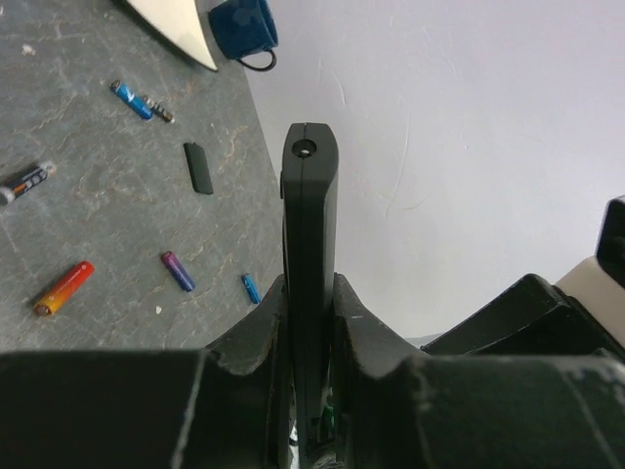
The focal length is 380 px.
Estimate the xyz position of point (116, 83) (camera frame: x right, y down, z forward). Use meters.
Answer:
(-0.173, -0.130, 0.324)

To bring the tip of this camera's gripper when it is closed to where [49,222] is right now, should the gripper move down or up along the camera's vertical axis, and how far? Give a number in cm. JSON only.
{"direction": "up", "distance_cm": 2.8}

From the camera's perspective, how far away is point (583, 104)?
0.69 metres

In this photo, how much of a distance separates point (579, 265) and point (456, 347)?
2.74 inches

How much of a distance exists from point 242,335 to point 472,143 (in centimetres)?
74.8

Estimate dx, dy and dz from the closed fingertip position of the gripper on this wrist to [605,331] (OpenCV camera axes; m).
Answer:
(0.120, 0.020, 0.006)

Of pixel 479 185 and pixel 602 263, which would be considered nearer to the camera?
pixel 602 263

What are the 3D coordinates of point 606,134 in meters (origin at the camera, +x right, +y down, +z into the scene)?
(0.531, -0.186, 0.697)

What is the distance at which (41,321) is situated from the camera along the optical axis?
0.21 metres

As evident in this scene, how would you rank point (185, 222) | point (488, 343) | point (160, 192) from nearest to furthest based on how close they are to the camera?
point (488, 343) → point (160, 192) → point (185, 222)

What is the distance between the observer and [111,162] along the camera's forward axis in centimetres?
30.2

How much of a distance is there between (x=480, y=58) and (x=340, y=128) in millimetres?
288

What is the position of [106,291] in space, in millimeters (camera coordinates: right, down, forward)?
(-147, 39, 264)

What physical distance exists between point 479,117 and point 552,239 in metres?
0.28

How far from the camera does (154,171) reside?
0.36 metres

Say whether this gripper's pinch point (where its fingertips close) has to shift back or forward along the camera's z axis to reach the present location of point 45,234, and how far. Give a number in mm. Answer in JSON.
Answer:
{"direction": "forward", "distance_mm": 80}

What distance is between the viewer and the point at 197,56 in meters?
0.47

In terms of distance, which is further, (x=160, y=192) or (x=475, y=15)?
(x=475, y=15)

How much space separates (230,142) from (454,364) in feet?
1.87

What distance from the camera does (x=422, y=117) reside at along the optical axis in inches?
29.12

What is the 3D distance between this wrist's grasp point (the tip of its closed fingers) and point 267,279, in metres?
0.43

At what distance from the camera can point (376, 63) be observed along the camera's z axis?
2.392ft

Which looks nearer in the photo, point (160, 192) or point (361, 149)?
point (160, 192)

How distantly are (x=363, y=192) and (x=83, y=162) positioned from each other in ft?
1.88

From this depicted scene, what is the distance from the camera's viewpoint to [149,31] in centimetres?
41.2

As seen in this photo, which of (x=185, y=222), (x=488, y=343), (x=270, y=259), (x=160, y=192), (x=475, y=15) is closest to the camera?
(x=488, y=343)

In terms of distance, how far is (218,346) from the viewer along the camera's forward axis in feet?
0.27
